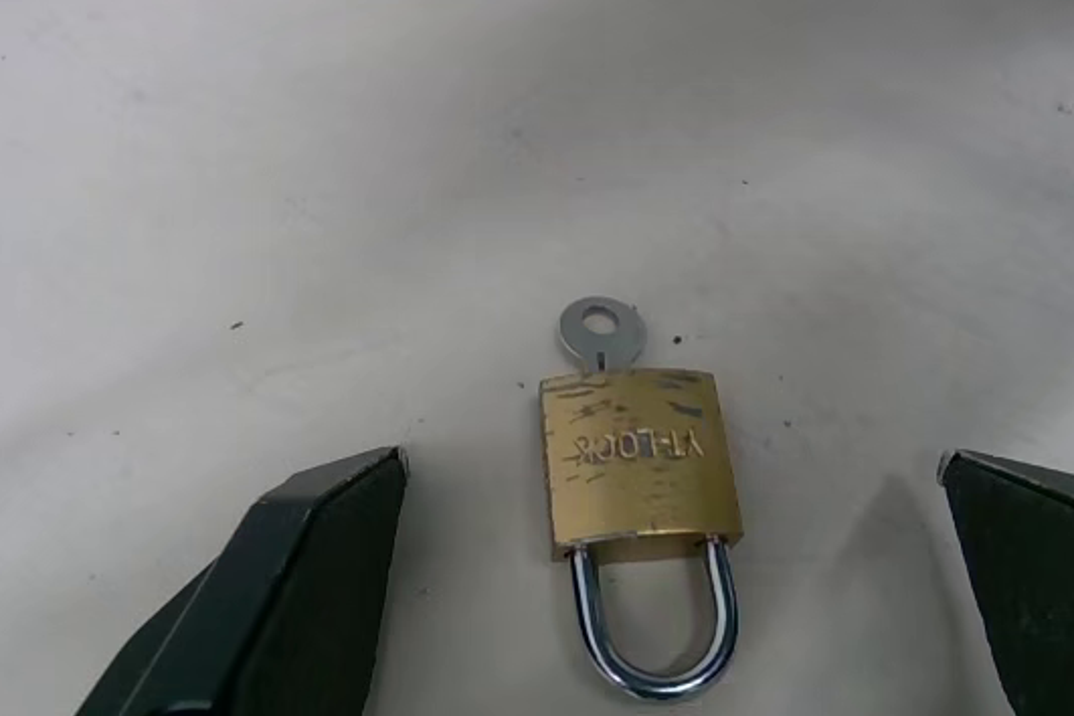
Where along the depth axis is the padlock, counting from the camera?
4.0 inches
Before I do anything, I need to know how wide the padlock is.
0.9 inches
